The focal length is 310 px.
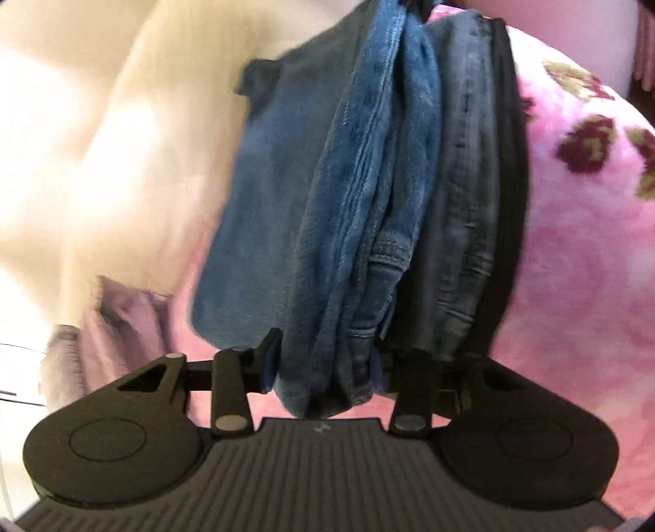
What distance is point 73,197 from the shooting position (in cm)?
37.4

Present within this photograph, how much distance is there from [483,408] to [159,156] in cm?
42.5

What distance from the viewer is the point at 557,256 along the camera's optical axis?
150 mm

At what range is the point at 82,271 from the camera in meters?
0.44

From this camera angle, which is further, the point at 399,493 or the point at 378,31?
the point at 378,31

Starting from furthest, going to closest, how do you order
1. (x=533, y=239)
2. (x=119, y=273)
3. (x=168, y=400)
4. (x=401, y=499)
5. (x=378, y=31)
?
(x=119, y=273) > (x=533, y=239) > (x=378, y=31) > (x=168, y=400) > (x=401, y=499)

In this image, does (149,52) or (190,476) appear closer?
(190,476)

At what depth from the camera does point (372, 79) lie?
0.403 ft

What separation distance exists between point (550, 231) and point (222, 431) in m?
0.20

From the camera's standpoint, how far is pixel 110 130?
0.32m

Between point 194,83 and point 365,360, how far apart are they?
0.36 meters

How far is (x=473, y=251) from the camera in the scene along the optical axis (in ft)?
0.47

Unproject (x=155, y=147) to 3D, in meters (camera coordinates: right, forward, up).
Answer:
(-0.227, 0.332, 0.165)

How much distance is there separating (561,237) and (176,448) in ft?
0.69

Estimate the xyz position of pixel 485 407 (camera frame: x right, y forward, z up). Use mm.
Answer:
(40, 64, -34)

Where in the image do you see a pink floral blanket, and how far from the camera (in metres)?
(581,204), 0.137 metres

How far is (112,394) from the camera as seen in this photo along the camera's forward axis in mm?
63

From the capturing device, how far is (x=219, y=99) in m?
0.31
